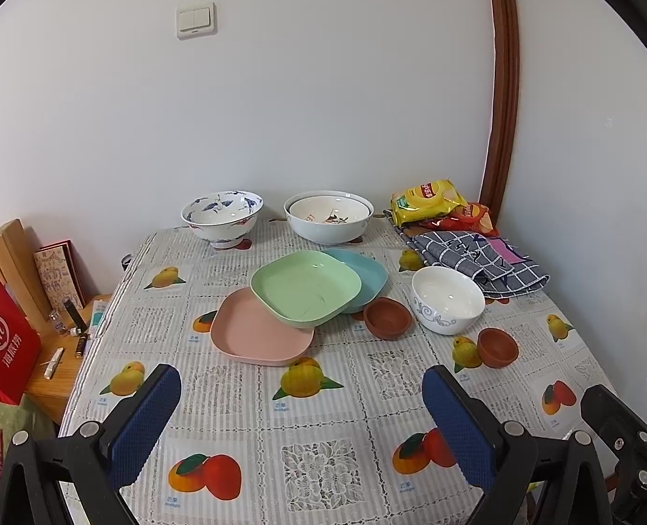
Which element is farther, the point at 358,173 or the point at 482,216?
the point at 358,173

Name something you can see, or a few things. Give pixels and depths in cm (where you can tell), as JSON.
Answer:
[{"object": "blue-patterned bowl", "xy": [223, 218]}, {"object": "pink plate", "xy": [259, 328], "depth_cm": 40.2}, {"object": "small brown bowl", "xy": [387, 318], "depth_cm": 42.3}, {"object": "wide white bowl", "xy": [328, 217]}, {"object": "green plate", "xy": [305, 290], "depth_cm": 43.4}, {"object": "table", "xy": [326, 465], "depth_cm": 24.7}]

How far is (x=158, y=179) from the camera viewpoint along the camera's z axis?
614 millimetres

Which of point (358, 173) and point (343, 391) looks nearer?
point (343, 391)

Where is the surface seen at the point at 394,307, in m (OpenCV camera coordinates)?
(0.108, 0.067, 0.426)

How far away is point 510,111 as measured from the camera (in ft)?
2.023

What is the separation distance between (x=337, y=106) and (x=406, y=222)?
324 millimetres

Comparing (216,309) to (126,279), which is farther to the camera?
(126,279)

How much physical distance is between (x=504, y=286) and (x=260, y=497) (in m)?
0.534

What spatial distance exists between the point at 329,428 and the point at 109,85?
82.5 cm

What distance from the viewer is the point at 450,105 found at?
0.650m

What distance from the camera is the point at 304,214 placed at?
67.5 cm

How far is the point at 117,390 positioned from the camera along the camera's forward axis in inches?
11.33

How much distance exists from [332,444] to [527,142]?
0.848 meters

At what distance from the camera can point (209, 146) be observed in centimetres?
60.8

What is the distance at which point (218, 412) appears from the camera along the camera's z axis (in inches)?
11.41

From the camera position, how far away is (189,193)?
0.652 meters

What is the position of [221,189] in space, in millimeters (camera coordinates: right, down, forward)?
(-247, -183, 666)
